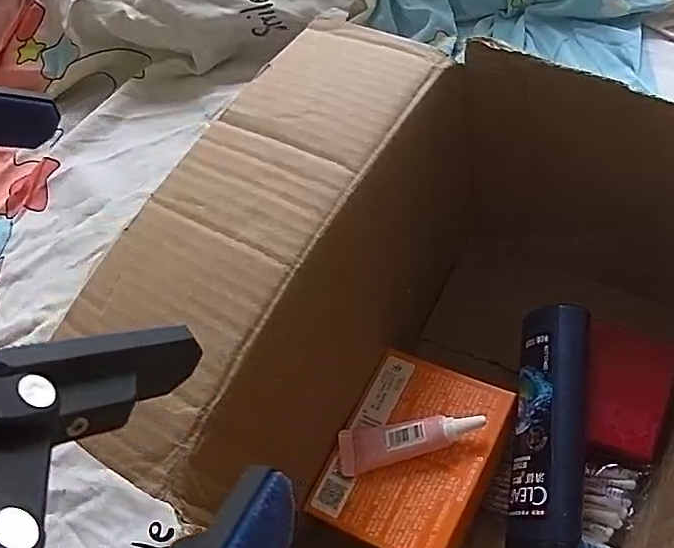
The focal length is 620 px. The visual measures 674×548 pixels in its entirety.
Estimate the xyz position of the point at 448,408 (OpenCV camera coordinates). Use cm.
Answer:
(5.5, 6.8, 30.2)

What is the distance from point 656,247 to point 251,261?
23.0 centimetres

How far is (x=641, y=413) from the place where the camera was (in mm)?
282

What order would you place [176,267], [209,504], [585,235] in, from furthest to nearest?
[585,235], [176,267], [209,504]

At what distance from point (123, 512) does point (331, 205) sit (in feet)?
0.87

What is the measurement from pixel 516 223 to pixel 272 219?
184 mm

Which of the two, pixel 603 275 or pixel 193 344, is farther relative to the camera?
pixel 603 275

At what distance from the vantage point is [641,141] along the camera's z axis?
0.878ft

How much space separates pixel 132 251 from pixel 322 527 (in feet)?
0.59

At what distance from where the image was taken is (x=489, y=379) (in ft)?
1.15

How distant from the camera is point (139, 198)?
0.52 m

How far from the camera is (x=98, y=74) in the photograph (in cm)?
65.5

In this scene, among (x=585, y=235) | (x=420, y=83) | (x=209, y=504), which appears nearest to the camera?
(x=209, y=504)

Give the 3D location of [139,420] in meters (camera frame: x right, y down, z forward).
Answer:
(-0.074, 0.051, 0.212)

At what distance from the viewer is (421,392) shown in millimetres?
311

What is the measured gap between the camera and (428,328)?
0.38 metres

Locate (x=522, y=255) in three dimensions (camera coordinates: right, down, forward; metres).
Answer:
(0.118, -0.012, 0.382)

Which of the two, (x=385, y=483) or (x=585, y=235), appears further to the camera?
(x=585, y=235)

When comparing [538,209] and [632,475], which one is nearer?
[632,475]

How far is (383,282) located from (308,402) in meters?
0.07

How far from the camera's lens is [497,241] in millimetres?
389

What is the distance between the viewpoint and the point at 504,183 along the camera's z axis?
345 mm

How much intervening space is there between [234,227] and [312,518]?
0.515ft
